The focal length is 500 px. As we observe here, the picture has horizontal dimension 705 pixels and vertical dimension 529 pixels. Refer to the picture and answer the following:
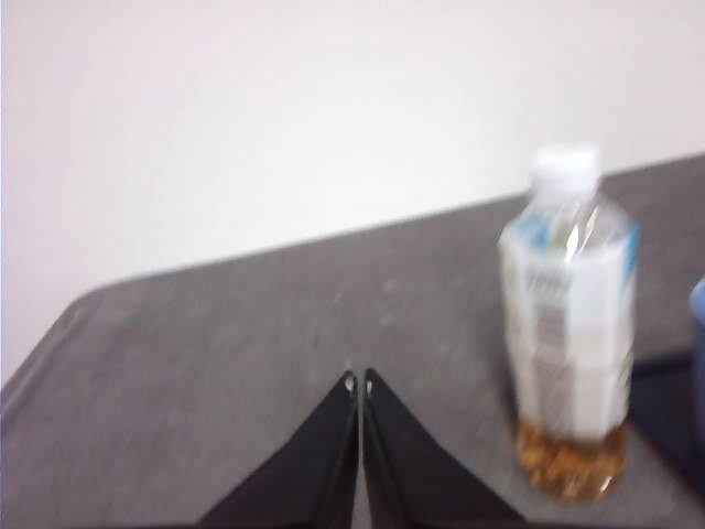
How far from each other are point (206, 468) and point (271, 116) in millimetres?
468

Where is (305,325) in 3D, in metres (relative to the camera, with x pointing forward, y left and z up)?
(0.560, 0.062, -0.068)

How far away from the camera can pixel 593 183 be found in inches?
9.83

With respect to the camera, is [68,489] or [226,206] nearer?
[68,489]

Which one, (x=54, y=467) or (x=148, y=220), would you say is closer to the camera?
(x=54, y=467)

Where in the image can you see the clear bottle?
[568, 321]

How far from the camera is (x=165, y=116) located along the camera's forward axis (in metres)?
0.674

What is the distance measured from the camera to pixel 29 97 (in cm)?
64.3

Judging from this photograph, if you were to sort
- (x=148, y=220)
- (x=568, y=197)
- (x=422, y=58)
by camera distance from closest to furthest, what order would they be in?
(x=568, y=197), (x=422, y=58), (x=148, y=220)

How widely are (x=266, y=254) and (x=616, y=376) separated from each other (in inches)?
22.32

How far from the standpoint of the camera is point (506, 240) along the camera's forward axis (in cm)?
27.3

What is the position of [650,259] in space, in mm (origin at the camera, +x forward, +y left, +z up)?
(554, -319, 6)

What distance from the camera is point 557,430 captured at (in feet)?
0.991

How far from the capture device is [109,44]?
631 mm

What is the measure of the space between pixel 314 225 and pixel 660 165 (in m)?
0.552

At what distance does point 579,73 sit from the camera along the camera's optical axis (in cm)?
71.8

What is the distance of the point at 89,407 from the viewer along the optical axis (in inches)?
19.65

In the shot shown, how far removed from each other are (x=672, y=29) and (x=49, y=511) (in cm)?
92.3
